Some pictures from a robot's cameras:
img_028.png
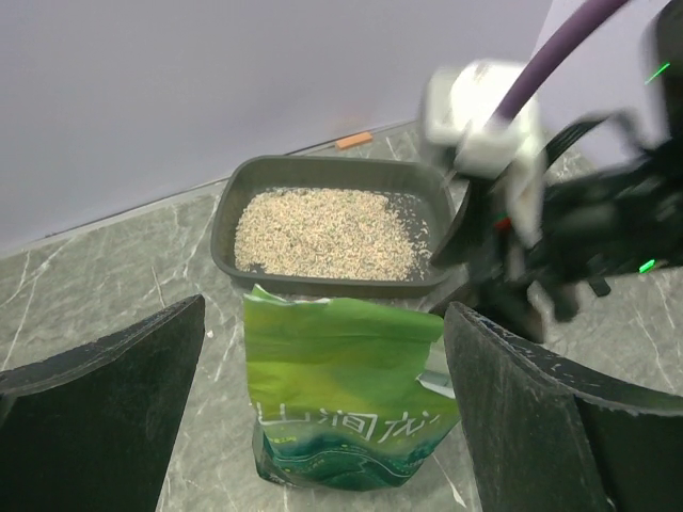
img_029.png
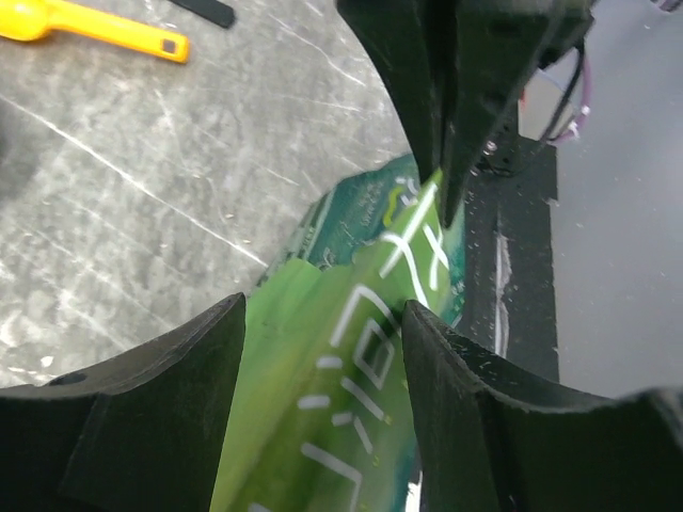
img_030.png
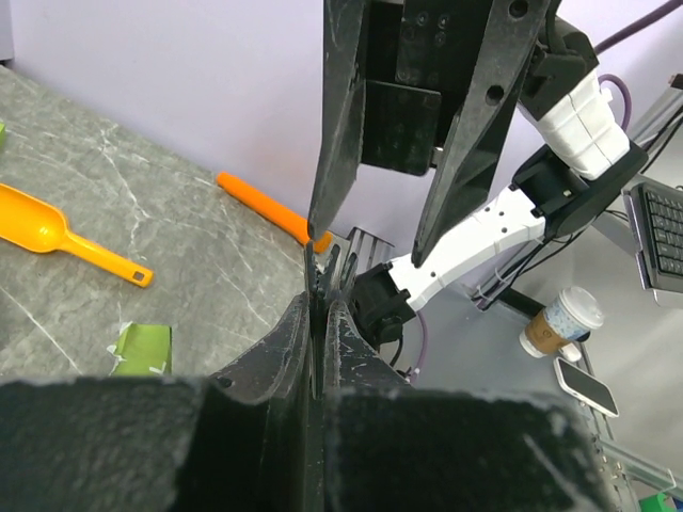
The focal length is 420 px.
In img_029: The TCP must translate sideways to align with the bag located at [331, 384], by 0.4 cm to the right.
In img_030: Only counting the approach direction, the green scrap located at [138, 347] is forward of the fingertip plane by 5.9 cm.
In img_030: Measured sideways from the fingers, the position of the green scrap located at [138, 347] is 14.2 cm to the left.
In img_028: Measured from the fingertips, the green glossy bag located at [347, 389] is 15.3 cm away.
